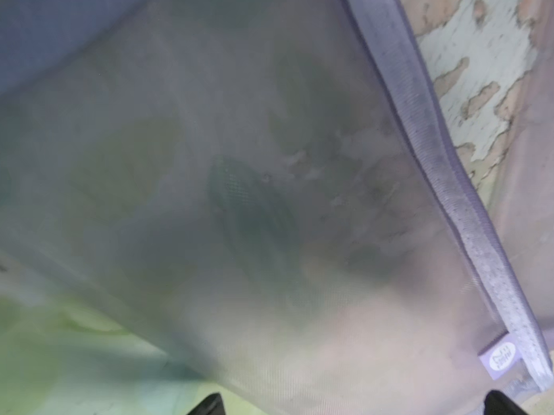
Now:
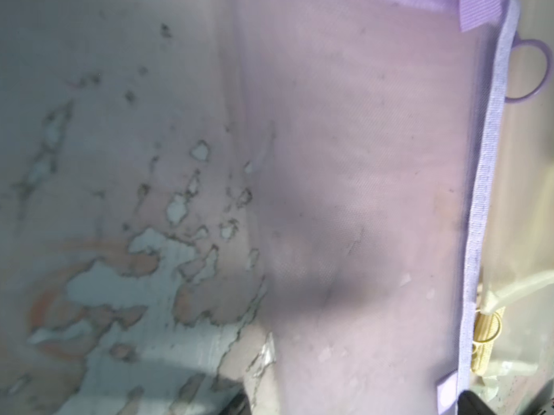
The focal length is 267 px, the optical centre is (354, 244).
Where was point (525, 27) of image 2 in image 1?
out of view
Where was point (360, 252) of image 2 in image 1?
out of view
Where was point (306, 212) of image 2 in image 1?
out of view
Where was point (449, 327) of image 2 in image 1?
out of view
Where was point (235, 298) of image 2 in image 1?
[549, 26]
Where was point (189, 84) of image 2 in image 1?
out of view
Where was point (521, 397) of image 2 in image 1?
out of view
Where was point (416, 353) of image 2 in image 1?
out of view
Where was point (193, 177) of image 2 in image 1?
out of view
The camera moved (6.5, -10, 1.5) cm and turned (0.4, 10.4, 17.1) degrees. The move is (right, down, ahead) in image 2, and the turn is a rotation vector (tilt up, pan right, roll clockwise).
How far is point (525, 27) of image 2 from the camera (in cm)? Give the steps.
Match in image 1: out of view, so can't triangulate
Estimated depth ≈ 12.5 cm
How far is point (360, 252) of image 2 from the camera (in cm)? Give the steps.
Match in image 1: out of view, so can't triangulate
Estimated depth ≈ 10.8 cm
